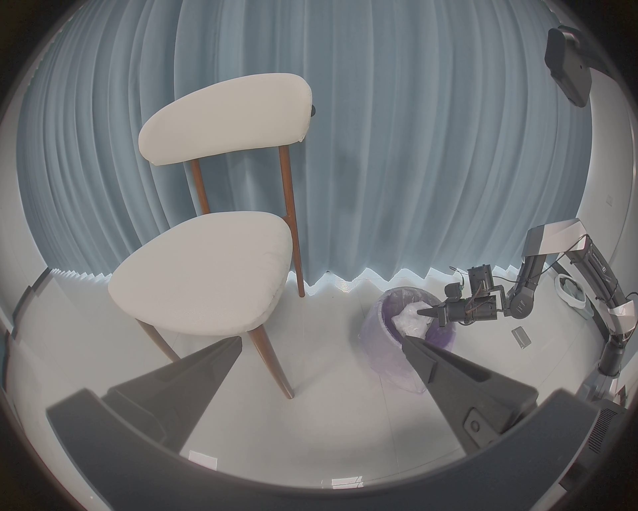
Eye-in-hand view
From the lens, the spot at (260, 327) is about 286 mm away.
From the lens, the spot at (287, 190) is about 525 mm away.
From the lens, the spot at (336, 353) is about 603 mm away.
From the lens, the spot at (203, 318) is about 211 mm away.
